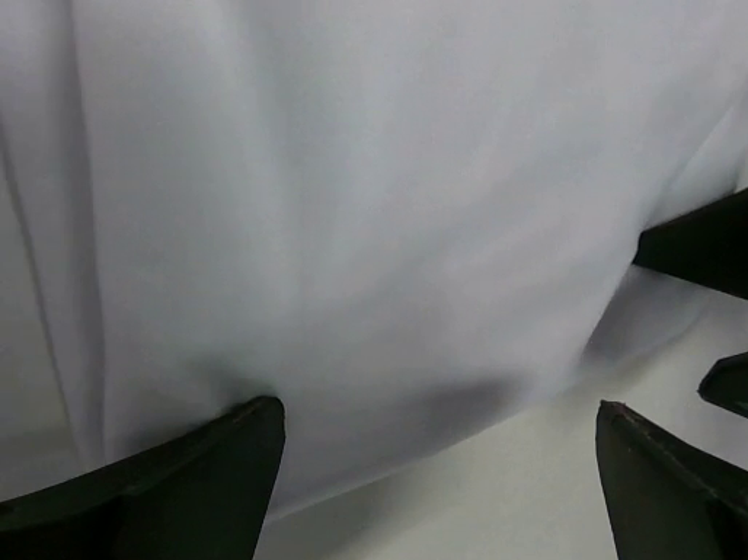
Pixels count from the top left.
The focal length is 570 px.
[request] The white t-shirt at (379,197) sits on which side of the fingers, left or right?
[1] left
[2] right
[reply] 1
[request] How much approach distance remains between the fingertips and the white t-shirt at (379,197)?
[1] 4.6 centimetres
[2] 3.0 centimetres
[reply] 1
